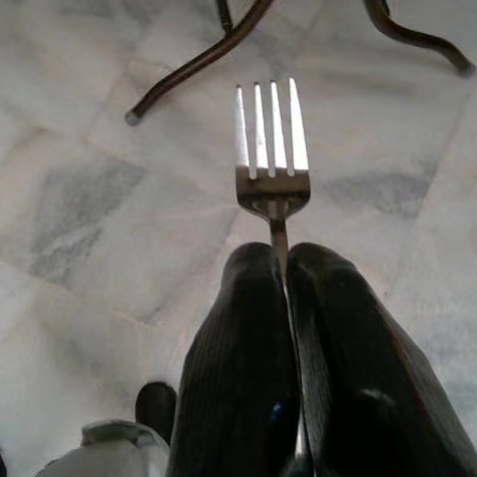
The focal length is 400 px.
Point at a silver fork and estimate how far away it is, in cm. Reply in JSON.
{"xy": [274, 192], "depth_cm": 12.0}
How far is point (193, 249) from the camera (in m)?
0.692
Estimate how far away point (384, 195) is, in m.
0.708
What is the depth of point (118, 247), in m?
0.699
